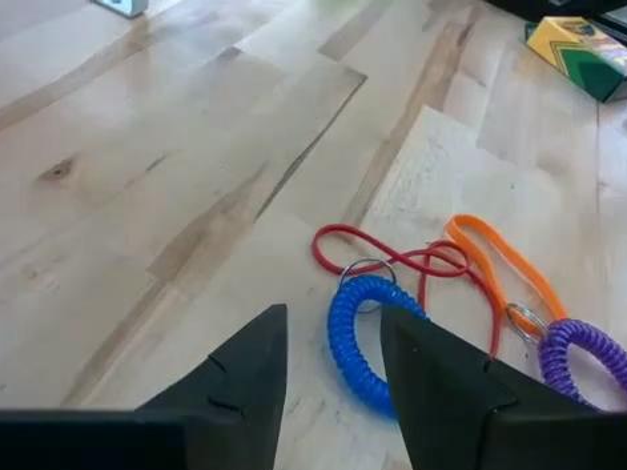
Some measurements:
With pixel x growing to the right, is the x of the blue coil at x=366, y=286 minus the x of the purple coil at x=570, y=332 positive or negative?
negative

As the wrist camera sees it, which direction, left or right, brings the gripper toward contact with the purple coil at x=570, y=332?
right

